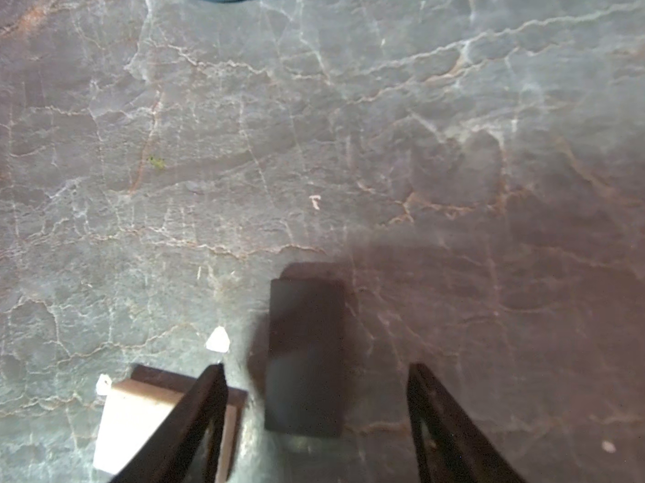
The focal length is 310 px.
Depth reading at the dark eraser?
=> around 10 cm
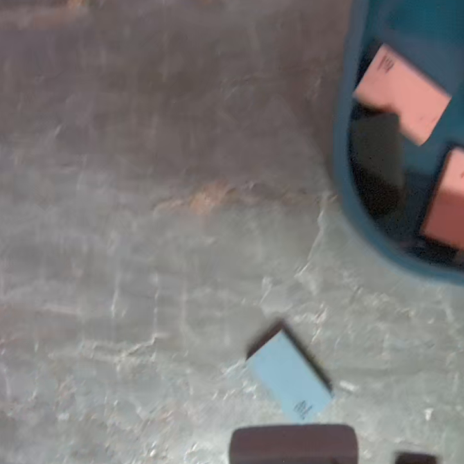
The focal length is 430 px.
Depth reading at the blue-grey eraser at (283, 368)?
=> around 22 cm
